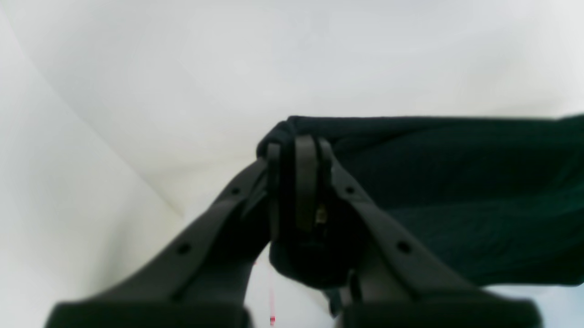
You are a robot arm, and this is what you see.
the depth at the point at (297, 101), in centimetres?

58 centimetres.

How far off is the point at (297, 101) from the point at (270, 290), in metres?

0.42 metres.

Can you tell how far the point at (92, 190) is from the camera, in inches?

24 inches.

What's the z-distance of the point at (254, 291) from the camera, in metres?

0.51 metres.

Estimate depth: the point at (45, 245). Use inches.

19 inches.

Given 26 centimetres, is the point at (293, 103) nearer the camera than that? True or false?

False.

